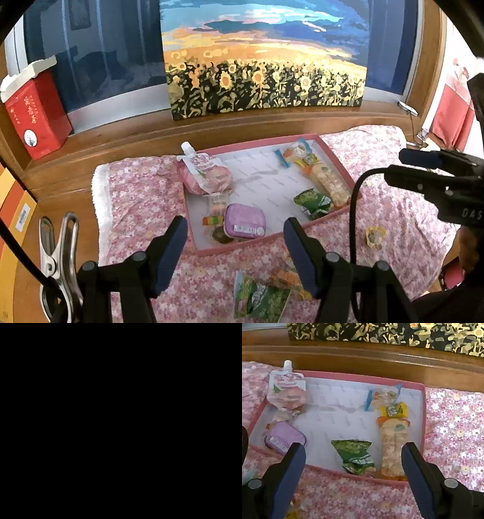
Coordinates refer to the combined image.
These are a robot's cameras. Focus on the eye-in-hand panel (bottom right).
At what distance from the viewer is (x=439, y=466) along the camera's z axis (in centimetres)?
26.8

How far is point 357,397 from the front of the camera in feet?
1.140

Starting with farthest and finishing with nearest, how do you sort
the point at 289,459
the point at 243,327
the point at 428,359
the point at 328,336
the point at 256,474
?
the point at 243,327, the point at 328,336, the point at 428,359, the point at 256,474, the point at 289,459

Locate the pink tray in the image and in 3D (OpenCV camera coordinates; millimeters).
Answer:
(423, 424), at (92, 6, 283)

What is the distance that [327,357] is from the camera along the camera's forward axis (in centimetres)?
34.3

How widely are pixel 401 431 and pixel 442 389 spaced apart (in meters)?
0.126

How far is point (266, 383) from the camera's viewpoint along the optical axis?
1.240 feet

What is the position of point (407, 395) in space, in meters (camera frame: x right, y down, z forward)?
(0.076, -0.042, 0.323)

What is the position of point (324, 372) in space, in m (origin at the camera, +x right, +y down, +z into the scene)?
(-0.072, -0.090, 0.349)

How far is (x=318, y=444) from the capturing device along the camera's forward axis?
0.984ft

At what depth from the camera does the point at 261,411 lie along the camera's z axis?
0.318 m

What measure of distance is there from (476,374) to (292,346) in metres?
0.361

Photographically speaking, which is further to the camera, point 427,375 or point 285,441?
point 427,375

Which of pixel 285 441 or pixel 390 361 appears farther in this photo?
pixel 390 361

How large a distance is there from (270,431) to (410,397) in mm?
241

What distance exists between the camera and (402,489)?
0.251 metres

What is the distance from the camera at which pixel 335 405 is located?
13.45 inches

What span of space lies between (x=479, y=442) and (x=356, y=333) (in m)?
0.291
